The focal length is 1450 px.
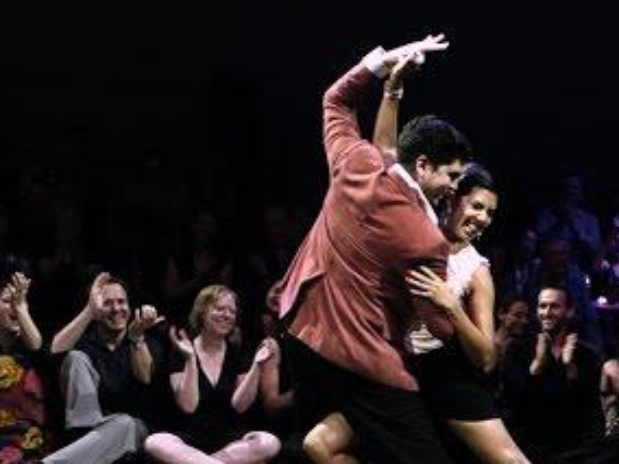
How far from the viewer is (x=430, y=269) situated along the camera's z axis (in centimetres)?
426

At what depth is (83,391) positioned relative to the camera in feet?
21.2

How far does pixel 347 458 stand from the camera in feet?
14.9

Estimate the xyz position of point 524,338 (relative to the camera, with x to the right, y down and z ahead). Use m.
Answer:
(1.02, 0.50, 6.83)

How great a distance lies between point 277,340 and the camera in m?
6.88

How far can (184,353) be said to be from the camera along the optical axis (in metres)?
6.66

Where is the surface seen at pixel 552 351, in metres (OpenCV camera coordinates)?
(1.13, 0.56, 6.70)

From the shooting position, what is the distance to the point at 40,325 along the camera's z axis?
7.16m

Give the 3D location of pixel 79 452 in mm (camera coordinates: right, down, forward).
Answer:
(-980, 941, 6250)

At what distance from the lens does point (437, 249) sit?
424cm

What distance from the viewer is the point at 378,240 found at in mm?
4254

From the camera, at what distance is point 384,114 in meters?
4.44
